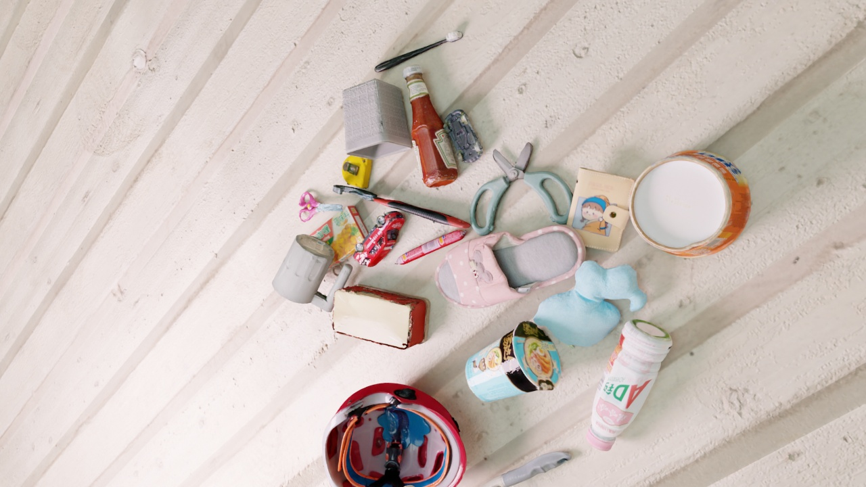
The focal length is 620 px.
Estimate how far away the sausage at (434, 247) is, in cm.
107.2
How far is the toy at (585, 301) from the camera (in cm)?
91.6
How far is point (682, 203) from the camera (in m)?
0.760
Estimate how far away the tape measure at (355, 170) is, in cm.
113.7
